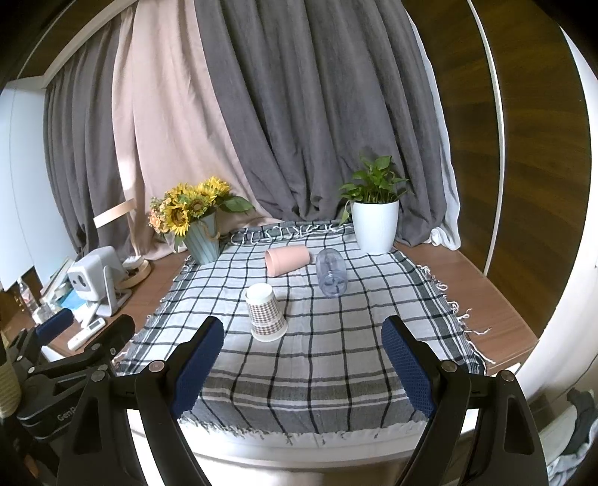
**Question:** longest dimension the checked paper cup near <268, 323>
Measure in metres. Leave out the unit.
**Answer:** 0.110

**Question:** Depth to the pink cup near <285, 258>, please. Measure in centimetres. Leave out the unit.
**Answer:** 58.9

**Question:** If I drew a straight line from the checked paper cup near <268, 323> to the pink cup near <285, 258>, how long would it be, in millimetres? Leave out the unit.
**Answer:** 224

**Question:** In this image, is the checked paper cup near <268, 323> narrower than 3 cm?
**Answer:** Nope.

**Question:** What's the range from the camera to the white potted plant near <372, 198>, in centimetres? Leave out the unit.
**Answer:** 60.9

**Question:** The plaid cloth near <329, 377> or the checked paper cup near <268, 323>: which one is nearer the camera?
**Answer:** plaid cloth

